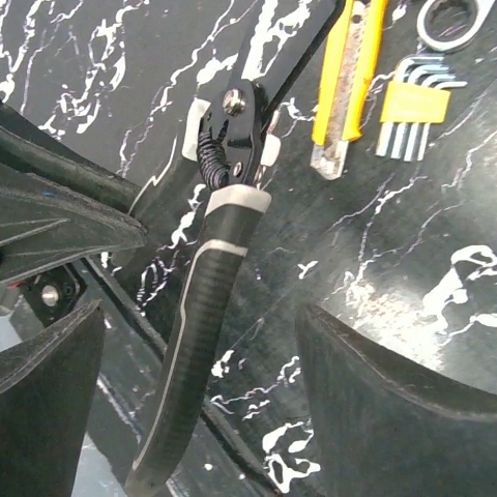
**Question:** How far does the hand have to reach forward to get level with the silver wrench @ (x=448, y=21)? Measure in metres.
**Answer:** 0.175 metres

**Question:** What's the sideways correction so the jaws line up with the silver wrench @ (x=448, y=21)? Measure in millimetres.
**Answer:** 140 millimetres to the right

